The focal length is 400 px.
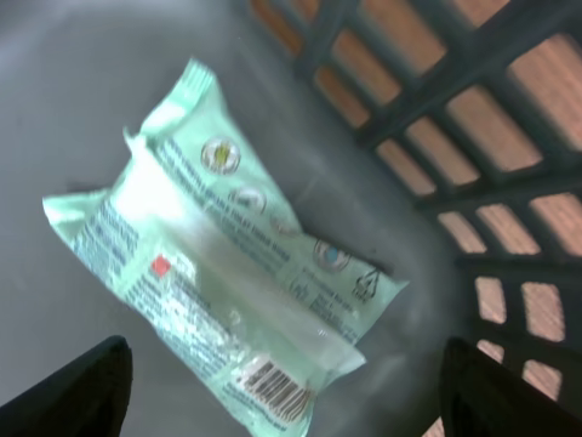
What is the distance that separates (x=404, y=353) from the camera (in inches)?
6.51

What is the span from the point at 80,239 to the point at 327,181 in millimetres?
96

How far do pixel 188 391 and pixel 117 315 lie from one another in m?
0.042

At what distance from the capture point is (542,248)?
0.379ft

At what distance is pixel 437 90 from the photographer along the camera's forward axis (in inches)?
3.93

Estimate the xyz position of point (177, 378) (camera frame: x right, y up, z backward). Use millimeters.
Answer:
(-45, -64, -156)

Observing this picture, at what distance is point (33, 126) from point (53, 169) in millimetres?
18

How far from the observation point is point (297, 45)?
0.133 m

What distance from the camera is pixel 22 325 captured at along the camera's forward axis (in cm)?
15.0

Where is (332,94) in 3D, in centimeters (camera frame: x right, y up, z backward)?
(1.4, 4.3, -13.6)

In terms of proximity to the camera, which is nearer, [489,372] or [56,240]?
[489,372]

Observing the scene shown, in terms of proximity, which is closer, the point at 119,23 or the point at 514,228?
the point at 514,228

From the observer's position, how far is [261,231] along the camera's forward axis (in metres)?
0.122

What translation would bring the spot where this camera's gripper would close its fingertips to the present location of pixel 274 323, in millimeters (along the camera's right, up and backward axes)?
(-2, 1, -31)

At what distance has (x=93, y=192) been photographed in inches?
5.94

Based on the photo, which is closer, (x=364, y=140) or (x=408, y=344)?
(x=364, y=140)

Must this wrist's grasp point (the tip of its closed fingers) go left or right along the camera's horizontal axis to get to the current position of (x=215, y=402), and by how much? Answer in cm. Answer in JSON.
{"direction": "left", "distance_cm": 2.7}

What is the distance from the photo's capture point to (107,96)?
0.499 feet

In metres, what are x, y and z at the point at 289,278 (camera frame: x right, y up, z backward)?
(-0.001, -0.019, -0.125)

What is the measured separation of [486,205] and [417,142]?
2.8cm

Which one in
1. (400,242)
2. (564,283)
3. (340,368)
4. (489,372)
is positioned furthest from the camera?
(400,242)

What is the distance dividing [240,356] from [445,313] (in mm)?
88

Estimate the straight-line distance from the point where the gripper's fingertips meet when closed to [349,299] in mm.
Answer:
42

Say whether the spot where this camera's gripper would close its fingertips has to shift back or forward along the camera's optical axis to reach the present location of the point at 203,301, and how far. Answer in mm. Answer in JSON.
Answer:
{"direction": "forward", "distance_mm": 30}

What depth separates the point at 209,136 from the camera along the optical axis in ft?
0.387

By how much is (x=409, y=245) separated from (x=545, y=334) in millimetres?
54

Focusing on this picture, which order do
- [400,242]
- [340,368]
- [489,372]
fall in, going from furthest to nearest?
[400,242] > [340,368] > [489,372]
